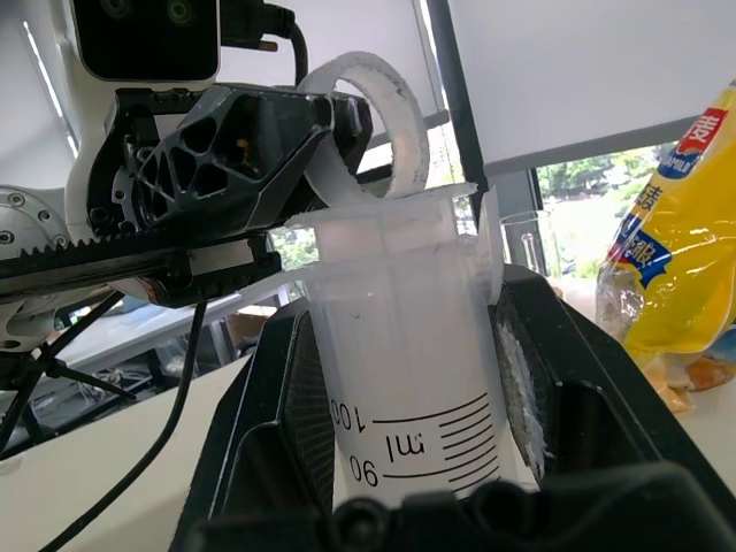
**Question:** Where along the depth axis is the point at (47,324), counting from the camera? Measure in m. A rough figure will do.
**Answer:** 0.21 metres

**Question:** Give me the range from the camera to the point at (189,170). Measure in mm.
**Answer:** 94 millimetres

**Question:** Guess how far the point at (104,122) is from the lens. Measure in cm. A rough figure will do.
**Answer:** 13 centimetres

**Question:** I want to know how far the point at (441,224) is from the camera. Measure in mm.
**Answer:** 75 millimetres

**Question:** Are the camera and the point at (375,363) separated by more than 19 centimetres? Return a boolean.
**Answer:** false

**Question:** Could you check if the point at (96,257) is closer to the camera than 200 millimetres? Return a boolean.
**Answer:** true

